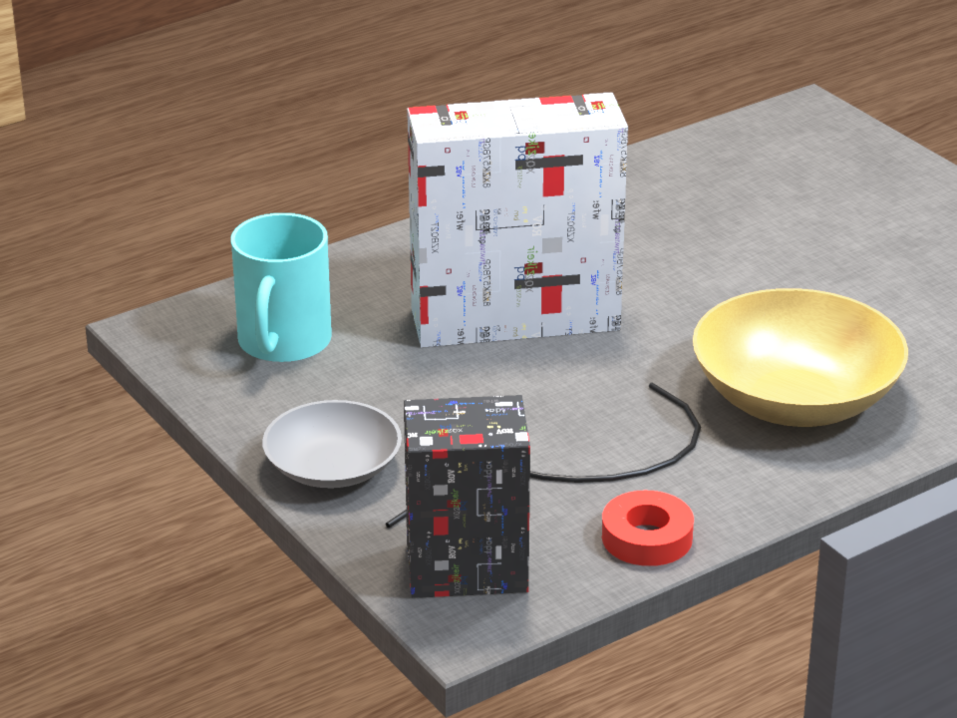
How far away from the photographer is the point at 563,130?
1.89 m

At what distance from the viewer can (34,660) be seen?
308.9cm

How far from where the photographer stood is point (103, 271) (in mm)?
3901

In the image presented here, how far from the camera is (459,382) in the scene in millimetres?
1940

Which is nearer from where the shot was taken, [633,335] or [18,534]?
[633,335]

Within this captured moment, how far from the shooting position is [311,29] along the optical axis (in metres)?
4.66

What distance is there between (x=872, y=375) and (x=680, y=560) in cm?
27.6

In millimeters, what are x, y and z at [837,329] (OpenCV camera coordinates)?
(294, -24, 1955)

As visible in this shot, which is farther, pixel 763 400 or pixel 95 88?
pixel 95 88

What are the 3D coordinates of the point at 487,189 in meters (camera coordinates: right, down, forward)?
(0.008, -0.135, 1.910)

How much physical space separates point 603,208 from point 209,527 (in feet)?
4.96

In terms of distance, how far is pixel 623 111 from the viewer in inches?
172.06

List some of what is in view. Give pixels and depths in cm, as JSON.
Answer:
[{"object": "box", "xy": [516, 218], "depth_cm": 192.9}]

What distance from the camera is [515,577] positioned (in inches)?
67.12

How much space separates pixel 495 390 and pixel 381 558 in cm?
23.6

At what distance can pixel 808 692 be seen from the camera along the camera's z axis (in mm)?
1228

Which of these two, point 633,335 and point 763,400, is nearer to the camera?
point 763,400

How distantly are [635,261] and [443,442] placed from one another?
501mm
